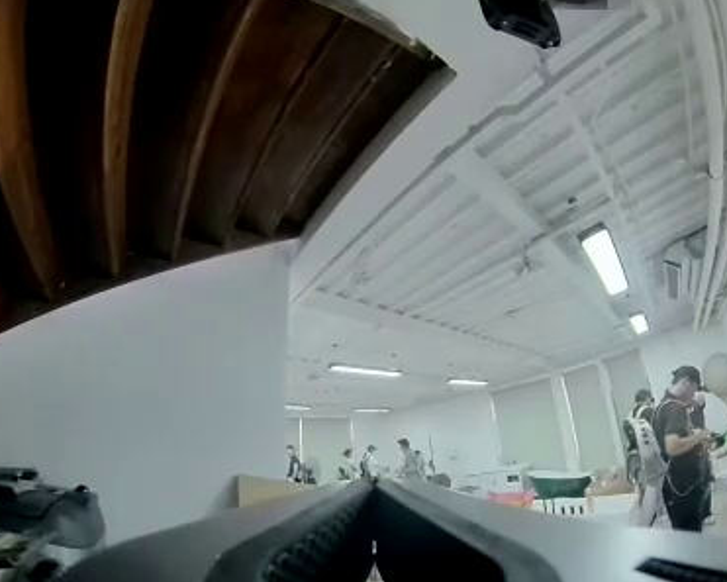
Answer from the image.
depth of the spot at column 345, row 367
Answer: approx. 3.72 m
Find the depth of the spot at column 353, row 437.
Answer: approx. 4.86 m
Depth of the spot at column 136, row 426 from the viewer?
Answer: approx. 0.94 m
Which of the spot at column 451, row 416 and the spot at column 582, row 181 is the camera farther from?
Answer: the spot at column 451, row 416
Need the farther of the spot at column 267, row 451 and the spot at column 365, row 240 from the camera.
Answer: the spot at column 365, row 240
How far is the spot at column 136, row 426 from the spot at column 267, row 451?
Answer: approx. 0.60 m
